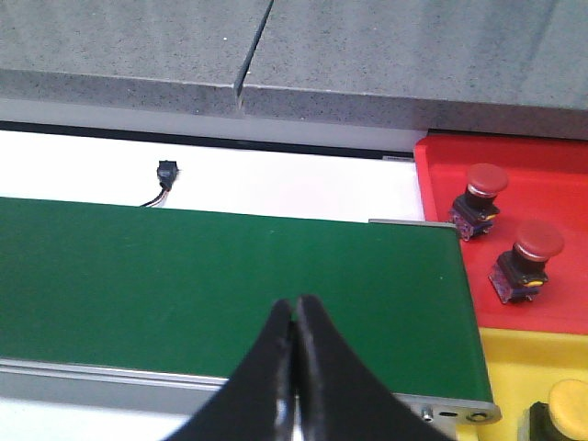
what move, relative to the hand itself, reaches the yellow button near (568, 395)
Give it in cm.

17.1cm to the right / 13.9cm down / 13.1cm forward

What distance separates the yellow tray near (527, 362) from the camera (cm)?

37.6cm

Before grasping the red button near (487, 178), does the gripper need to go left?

Nope

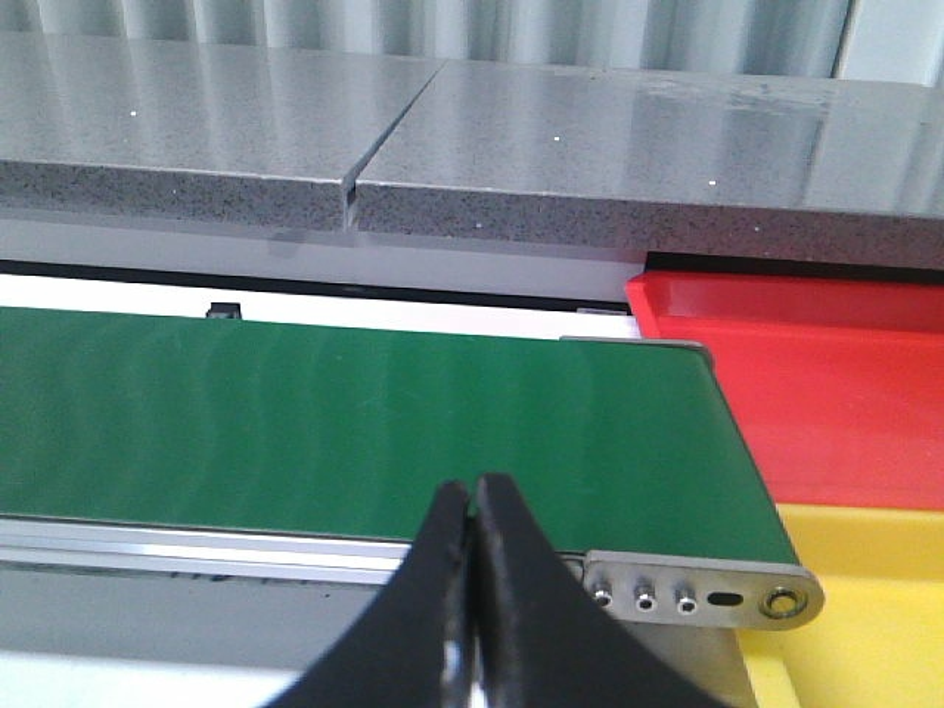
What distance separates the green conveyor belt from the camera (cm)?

30.5cm

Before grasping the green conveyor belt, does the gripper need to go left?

Yep

